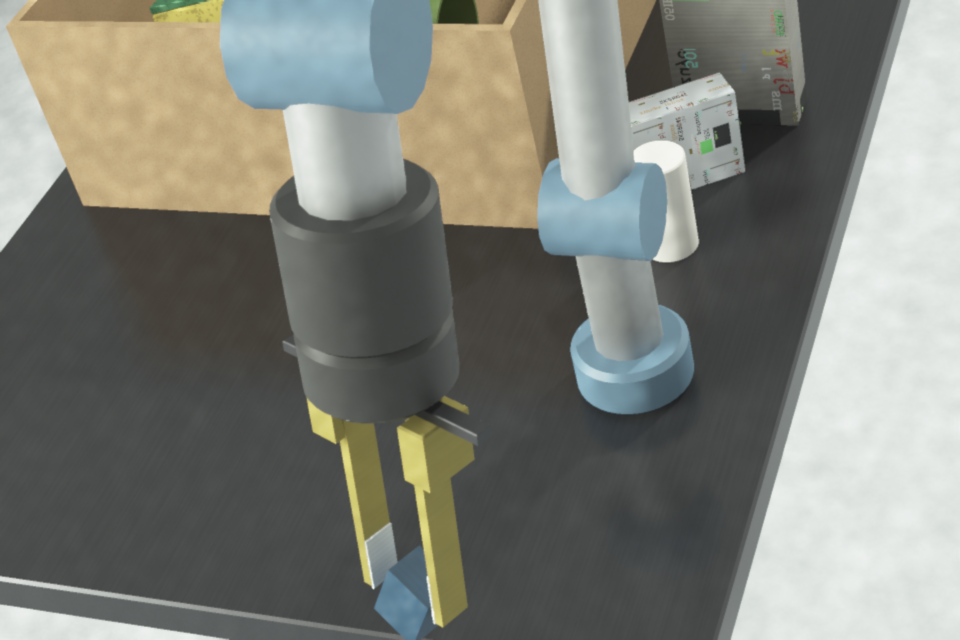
Operator: So is the surface at column 598, row 267 further from the camera than 2.7 meters, would you say?
(A) Yes
(B) No
Robot: B
Operator: In this picture, how far from the camera is the surface at column 382, row 66?
(A) 2.1 meters
(B) 1.2 meters
(C) 0.4 meters
(D) 0.7 meters
Robot: D
Operator: Is the surface at column 870, row 639 farther from the camera than the block @ column 407, row 597, or is it the other way around?
(A) the surface at column 870, row 639
(B) the block @ column 407, row 597
Robot: A
Operator: Depth to the surface at column 836, row 110, please.
(A) 1.3 meters
(B) 2.1 meters
Robot: A
Operator: Distance from the block @ column 407, row 597 to the surface at column 211, row 196?
(A) 3.1 meters
(B) 1.1 meters
(C) 1.8 meters
(D) 0.6 meters
Robot: D
Operator: What's the depth to the surface at column 156, row 207?
(A) 1.4 meters
(B) 0.8 meters
Robot: A
Operator: What's the camera depth reading for the surface at column 211, row 196?
(A) 0.3 meters
(B) 0.2 meters
(C) 1.4 meters
(D) 0.7 meters
Robot: C
Operator: How far is the surface at column 677, row 27 from where the picture was taken?
(A) 1.3 meters
(B) 0.4 meters
(C) 0.7 meters
Robot: A
